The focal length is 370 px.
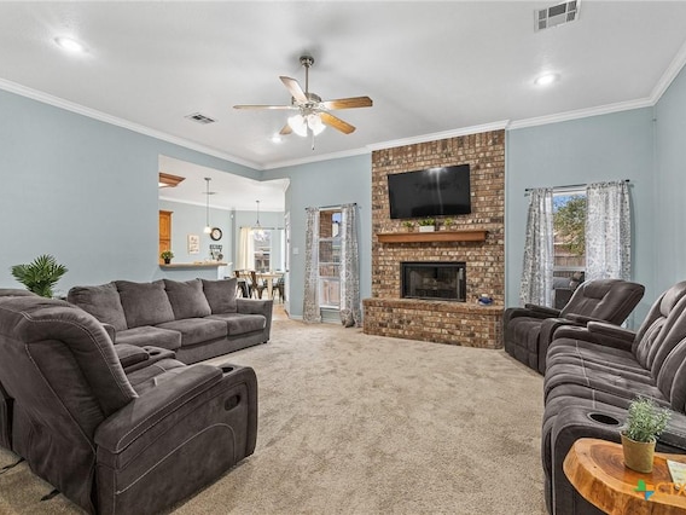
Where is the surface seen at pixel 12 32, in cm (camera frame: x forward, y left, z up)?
(301, 261, 178)

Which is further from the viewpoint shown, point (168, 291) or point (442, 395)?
point (168, 291)

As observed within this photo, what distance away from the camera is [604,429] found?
128cm

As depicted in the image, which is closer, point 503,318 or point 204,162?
point 503,318

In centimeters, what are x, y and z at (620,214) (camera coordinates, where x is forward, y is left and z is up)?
(428, -323, 50)

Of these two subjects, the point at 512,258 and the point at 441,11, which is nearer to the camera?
the point at 441,11

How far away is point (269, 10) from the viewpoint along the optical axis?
8.79 feet

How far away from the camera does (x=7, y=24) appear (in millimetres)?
2918

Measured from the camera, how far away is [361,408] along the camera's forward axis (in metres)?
2.86

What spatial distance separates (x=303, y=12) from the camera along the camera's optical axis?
2.70 meters

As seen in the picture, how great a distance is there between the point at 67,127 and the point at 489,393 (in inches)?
209

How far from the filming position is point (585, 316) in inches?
146

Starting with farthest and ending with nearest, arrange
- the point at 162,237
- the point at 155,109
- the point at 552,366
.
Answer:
the point at 162,237 → the point at 155,109 → the point at 552,366

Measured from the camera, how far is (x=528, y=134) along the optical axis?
4912mm

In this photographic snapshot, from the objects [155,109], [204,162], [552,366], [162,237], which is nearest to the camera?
[552,366]

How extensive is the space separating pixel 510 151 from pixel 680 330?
3451 mm

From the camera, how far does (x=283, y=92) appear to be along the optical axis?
4013 millimetres

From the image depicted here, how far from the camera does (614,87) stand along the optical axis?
3888mm

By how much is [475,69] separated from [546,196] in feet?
6.74

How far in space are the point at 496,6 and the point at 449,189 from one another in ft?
9.42

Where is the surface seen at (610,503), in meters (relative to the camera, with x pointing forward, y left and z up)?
(0.97, -0.71, -0.65)

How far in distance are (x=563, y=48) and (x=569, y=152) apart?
5.97 feet

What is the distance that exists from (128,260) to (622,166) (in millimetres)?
6265
